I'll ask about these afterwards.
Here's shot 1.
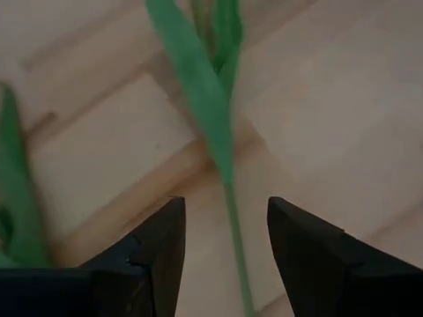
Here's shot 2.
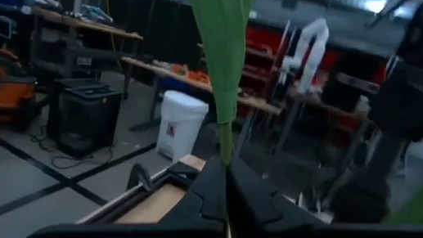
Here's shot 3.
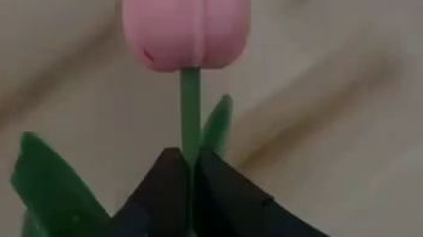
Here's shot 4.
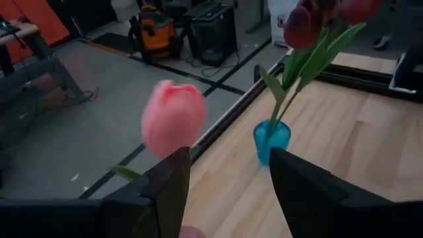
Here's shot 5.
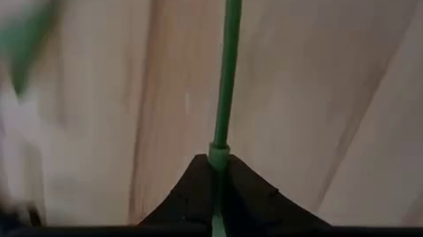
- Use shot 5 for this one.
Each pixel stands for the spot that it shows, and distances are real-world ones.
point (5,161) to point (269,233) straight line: 29.3 centimetres.
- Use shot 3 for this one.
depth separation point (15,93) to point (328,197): 2.3 centimetres.
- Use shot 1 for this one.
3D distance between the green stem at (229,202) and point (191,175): 2.4 centimetres.
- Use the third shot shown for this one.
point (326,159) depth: 15.3 centimetres.
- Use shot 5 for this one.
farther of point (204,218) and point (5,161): Point (5,161).
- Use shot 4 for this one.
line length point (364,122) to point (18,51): 283.7 centimetres.
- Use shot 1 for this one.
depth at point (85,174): 14.2 centimetres.
